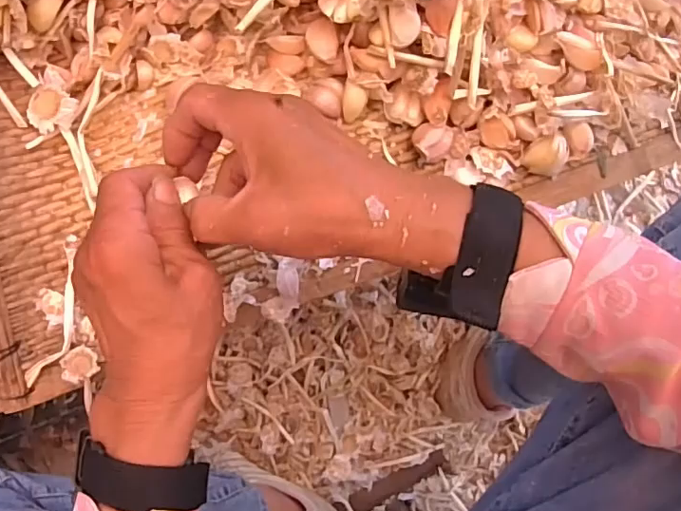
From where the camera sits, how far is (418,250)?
9.47 inches

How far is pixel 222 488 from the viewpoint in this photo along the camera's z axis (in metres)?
0.52

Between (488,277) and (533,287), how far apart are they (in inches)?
0.82

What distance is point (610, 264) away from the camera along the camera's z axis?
0.755 feet

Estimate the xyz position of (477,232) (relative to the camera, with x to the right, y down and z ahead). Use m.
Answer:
(0.056, -0.011, 0.236)

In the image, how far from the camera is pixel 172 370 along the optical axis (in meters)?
0.24

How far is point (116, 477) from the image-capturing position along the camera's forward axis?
231 mm

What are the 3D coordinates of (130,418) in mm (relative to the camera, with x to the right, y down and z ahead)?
(-92, 71, 239)

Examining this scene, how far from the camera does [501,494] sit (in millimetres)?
352

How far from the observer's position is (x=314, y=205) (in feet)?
0.78

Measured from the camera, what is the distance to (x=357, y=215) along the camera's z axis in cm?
24.0

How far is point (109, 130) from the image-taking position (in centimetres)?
39.9

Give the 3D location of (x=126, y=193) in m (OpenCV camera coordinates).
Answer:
(-0.093, -0.030, 0.248)
